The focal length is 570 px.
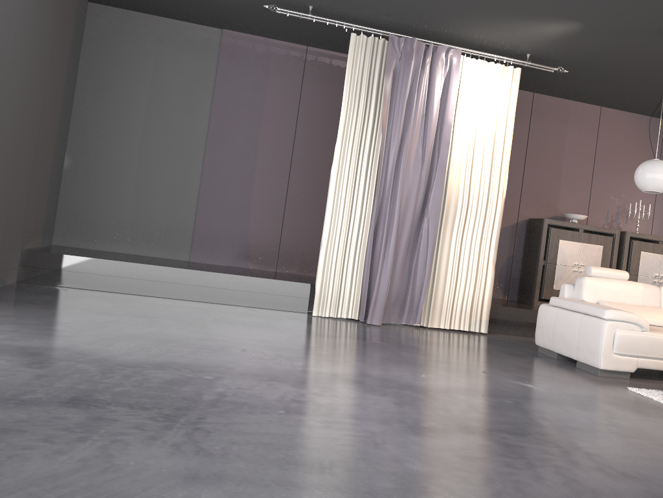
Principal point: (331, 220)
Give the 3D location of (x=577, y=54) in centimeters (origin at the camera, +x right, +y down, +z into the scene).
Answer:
(254, -171, 590)

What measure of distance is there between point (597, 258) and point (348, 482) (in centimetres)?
620

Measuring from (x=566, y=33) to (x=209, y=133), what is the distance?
388 cm

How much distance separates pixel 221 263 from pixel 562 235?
4.15 meters

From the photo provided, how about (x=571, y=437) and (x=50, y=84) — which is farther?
(x=50, y=84)

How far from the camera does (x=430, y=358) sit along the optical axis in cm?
425

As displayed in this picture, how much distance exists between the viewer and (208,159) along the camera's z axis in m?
6.58

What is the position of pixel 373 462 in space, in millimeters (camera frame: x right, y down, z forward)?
(152, 881, 2090)

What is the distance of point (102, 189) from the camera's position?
6.36 meters

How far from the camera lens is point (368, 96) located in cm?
576

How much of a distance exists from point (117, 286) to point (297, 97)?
2.97 m

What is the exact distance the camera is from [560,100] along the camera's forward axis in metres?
7.51

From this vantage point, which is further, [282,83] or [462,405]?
[282,83]

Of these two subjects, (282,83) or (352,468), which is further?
(282,83)

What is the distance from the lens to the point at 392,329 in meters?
5.47

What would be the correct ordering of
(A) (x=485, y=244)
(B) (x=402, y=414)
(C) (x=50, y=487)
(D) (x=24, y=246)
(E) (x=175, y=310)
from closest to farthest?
1. (C) (x=50, y=487)
2. (B) (x=402, y=414)
3. (E) (x=175, y=310)
4. (D) (x=24, y=246)
5. (A) (x=485, y=244)

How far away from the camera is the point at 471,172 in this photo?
6.01m

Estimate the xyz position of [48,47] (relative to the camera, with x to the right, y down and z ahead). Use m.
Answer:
(-2.57, -1.56, 5.19)

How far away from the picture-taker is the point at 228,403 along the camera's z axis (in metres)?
2.54

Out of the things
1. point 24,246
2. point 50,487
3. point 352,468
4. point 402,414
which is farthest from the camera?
point 24,246

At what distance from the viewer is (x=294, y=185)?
6.78 metres

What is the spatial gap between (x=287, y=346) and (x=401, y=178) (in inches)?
91.2

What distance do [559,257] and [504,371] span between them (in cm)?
334
